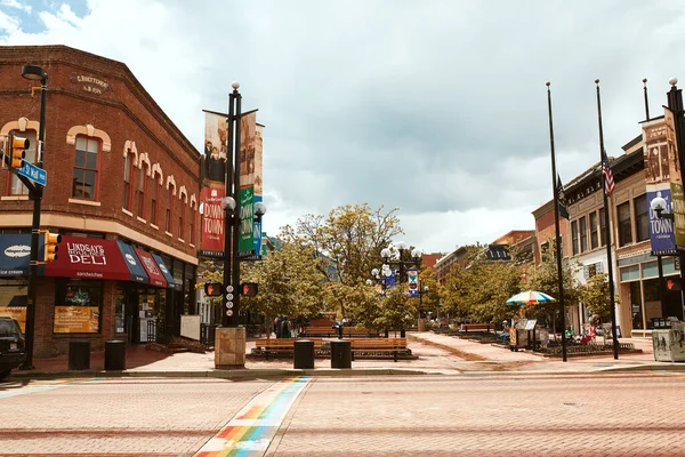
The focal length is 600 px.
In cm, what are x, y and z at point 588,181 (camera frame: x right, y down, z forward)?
(1684, -324, 4091)

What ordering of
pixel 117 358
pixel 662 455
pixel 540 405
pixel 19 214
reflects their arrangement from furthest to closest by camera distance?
pixel 19 214 → pixel 117 358 → pixel 540 405 → pixel 662 455

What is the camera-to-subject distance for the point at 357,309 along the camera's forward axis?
24.5 metres

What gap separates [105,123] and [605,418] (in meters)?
21.0

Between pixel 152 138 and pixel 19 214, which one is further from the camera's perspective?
pixel 152 138

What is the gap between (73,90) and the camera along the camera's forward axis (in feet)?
75.3

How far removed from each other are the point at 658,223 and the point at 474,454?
18446 millimetres

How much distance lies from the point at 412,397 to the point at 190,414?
4.42m

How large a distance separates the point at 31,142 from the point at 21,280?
5.28 metres

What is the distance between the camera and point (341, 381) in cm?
1579

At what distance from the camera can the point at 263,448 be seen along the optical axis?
7.24m

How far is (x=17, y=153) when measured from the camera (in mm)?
16938

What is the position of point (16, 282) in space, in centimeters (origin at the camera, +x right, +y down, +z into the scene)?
(-1206, 201, 2211)

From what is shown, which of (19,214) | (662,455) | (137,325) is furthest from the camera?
(137,325)

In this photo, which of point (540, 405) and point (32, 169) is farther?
point (32, 169)

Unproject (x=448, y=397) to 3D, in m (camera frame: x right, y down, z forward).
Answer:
(2.09, 3.33, 11.80)

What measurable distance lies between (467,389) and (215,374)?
7858mm

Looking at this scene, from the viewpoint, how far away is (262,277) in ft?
77.3

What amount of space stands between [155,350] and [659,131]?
21248 mm

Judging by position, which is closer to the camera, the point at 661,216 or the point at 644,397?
the point at 644,397

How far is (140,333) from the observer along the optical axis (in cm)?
2772

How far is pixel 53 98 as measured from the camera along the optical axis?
22.6 meters

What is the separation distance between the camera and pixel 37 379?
1672 centimetres
